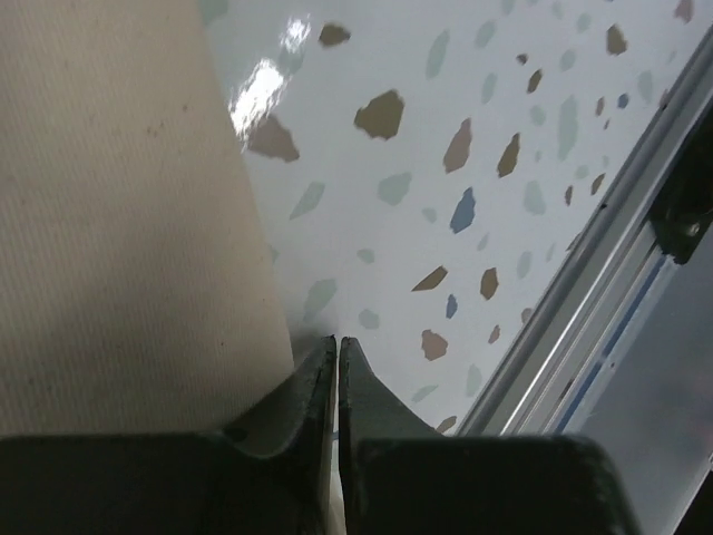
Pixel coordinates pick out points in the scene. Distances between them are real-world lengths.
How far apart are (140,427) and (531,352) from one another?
0.681ft

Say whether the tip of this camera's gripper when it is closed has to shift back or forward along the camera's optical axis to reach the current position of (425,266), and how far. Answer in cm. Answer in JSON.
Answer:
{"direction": "forward", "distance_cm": 2.7}

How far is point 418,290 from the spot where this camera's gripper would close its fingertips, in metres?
0.045

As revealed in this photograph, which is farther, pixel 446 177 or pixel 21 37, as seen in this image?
pixel 446 177

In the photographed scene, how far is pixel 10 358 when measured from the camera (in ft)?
0.321

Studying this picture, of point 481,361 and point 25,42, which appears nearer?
point 25,42

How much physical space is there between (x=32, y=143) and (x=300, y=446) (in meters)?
0.086

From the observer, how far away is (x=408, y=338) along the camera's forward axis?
0.599 feet

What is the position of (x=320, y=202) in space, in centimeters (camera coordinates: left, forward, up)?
(1.4, 13.9, 2.2)

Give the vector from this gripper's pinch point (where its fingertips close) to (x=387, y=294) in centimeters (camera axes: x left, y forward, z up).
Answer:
(-1.7, 2.0, 1.5)

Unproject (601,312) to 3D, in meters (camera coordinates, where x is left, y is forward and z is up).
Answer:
(-0.152, 0.276, -0.027)

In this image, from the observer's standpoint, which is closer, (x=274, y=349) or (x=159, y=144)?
(x=159, y=144)

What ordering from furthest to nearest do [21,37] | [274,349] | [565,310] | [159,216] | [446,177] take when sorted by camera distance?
[565,310] → [446,177] → [274,349] → [159,216] → [21,37]

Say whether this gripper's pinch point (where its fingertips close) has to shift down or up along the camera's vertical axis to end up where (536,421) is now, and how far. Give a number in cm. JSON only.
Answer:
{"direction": "down", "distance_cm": 7.0}

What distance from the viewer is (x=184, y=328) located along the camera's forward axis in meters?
0.119

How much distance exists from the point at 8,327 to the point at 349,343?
0.085 meters

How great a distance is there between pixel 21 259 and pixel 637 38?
26.4 cm

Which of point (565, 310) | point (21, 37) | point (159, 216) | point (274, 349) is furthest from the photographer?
point (565, 310)

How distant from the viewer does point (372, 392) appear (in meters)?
0.095

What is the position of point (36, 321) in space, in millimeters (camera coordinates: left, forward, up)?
(76, 99, -12)

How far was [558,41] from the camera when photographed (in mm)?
179

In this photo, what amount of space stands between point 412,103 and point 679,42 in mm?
187

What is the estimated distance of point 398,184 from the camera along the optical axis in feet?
0.509

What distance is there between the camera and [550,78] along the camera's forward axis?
18.3 cm

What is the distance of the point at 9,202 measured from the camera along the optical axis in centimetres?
9.2

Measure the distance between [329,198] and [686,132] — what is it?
0.253 meters

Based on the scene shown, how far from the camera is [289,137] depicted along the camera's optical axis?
12.7 cm
